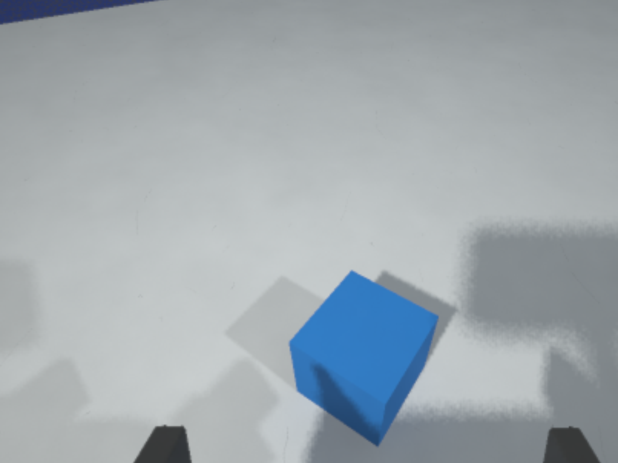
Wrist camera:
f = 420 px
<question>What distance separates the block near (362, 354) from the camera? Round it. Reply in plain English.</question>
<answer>15 cm or so.</answer>
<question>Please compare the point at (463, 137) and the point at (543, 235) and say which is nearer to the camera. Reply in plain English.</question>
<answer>the point at (543, 235)</answer>
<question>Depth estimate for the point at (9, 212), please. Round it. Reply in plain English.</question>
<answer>About 27 cm.</answer>
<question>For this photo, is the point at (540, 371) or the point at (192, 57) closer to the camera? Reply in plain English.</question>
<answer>Going with the point at (540, 371).</answer>
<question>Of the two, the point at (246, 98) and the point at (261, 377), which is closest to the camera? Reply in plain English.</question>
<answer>The point at (261, 377), I think.</answer>
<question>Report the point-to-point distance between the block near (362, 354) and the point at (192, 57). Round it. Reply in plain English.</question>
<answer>Straight line: 36 cm.</answer>
